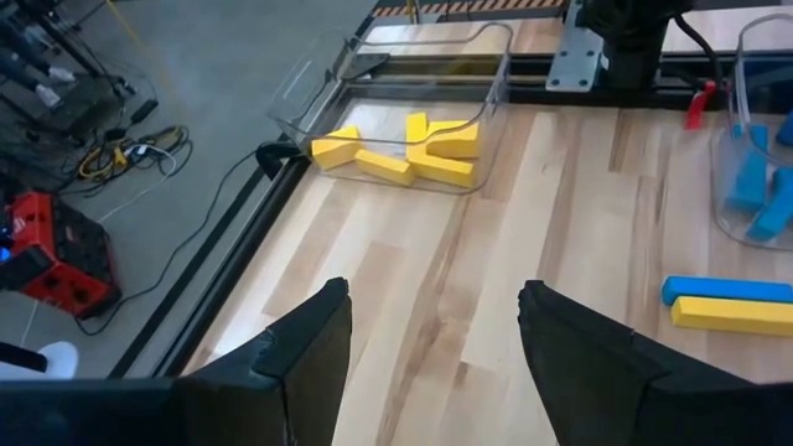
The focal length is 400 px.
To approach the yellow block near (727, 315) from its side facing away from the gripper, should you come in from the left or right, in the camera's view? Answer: Right
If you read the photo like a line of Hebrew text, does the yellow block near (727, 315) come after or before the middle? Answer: Before
